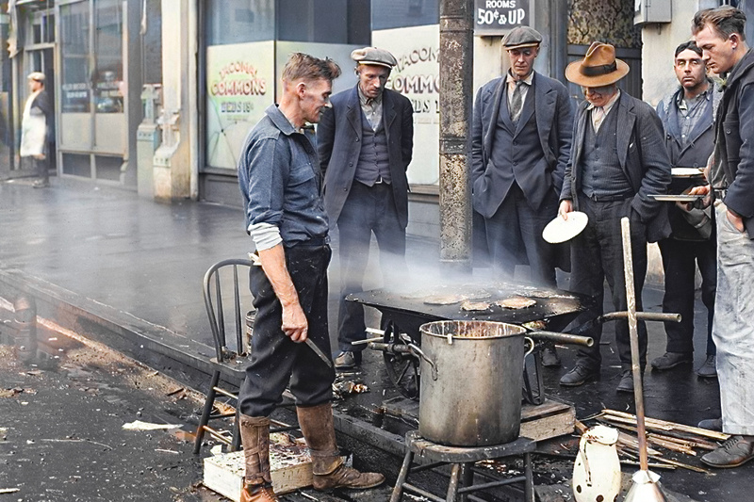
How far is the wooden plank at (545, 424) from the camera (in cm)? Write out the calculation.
Edge pixels: (520, 426), (576, 414)
True span ≈ 29.6 cm
Span in pixels = √((576 - 520)² + (426 - 414)²) = 57 px
Focal length ≈ 1070 px
Distance from the camera = focal length · true span / span in pixels = 1070 · 29.6 / 57 = 555.6 cm
